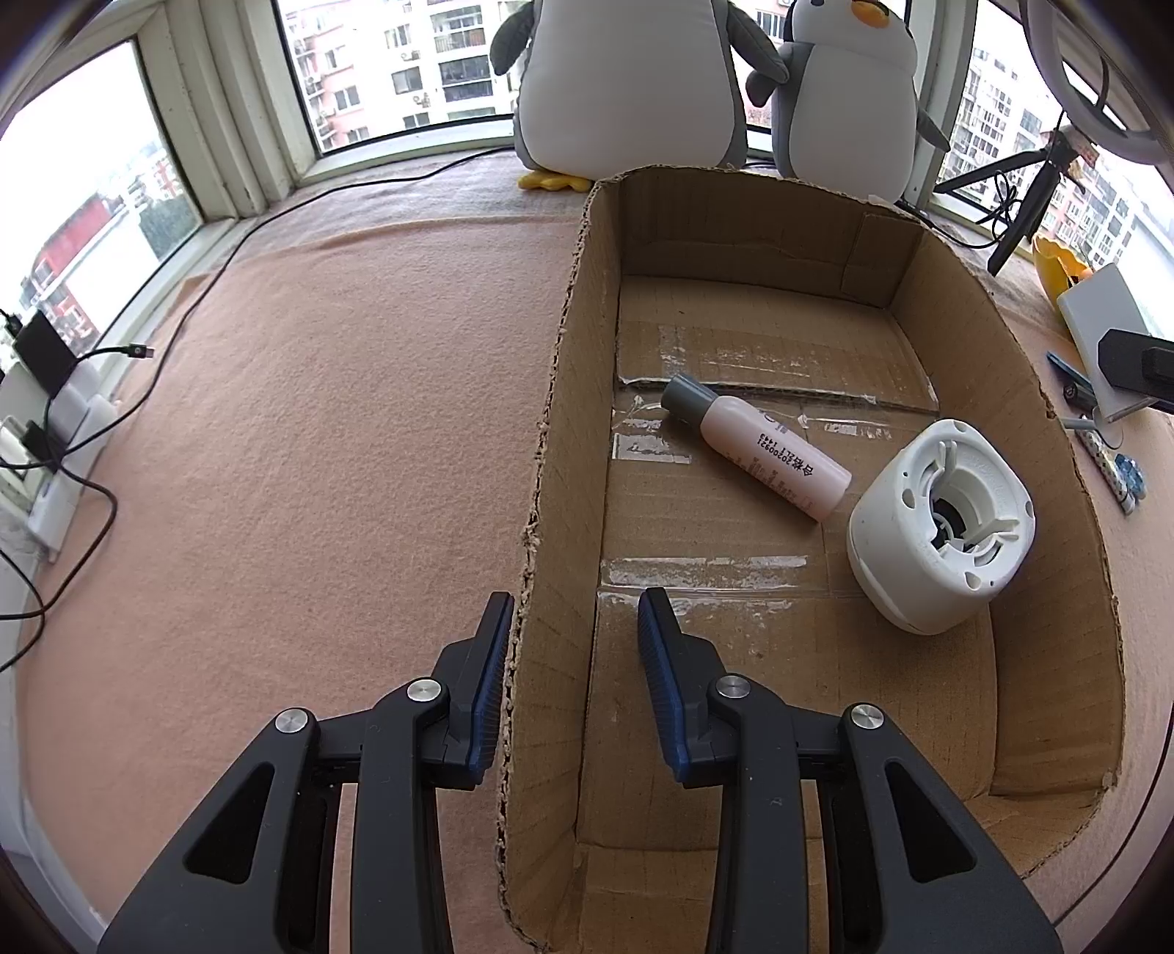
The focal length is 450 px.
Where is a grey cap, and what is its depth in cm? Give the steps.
Location: (687, 398)
Edge pixels: (666, 386), (706, 411)
Apparent size = √((706 - 666)² + (411 - 386)²) = 47 px
Physical size ≈ 1.7 cm
Distance from the camera = focal length · physical size / apparent size = 450 · 1.7 / 47 = 16.3 cm
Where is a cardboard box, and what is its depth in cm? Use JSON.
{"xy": [800, 299], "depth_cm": 19.9}
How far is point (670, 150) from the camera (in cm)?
24.9
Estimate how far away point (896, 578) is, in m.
0.09
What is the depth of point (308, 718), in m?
0.07
